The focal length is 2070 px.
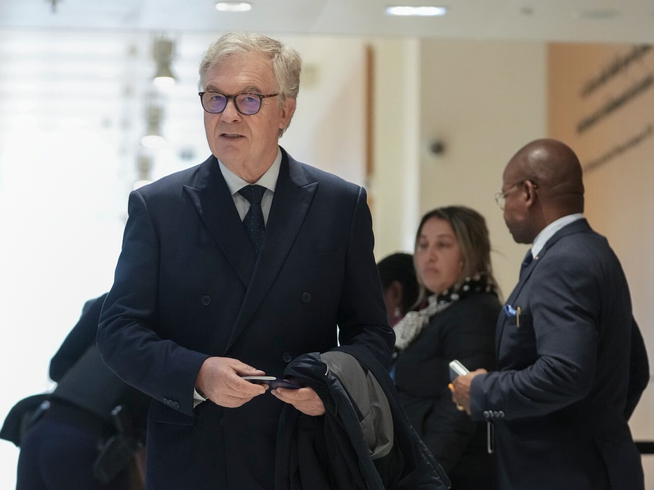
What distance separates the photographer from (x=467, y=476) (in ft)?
22.8

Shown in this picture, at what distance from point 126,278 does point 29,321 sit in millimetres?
31155

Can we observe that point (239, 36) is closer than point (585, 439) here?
Yes

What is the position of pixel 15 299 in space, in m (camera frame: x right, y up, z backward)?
(-5.44, -0.95, -36.08)

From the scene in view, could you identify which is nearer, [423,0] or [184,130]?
[423,0]

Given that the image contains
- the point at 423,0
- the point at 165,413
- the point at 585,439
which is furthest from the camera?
the point at 423,0

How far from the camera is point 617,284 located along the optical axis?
5984mm

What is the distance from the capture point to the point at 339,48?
24.6 m

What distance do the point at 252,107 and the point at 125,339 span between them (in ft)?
1.87

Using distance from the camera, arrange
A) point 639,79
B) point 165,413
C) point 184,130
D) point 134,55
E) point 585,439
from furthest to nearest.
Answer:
1. point 184,130
2. point 134,55
3. point 639,79
4. point 585,439
5. point 165,413

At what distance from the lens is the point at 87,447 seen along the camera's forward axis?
702 cm

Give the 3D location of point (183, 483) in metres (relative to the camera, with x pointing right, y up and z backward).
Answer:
(-0.30, -0.50, -4.35)

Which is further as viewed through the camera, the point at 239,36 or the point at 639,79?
the point at 639,79

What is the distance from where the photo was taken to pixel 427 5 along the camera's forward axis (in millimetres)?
10149

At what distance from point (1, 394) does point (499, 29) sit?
21489 mm

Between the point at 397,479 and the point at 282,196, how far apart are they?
67 cm

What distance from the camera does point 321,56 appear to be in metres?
28.0

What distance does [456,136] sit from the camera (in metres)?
16.0

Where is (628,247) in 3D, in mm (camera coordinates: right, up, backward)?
(2236, -22, -15348)

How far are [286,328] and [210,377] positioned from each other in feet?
1.28

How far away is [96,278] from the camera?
125 ft

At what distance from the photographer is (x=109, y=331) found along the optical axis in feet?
14.1

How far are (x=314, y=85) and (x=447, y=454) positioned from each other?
22444 millimetres
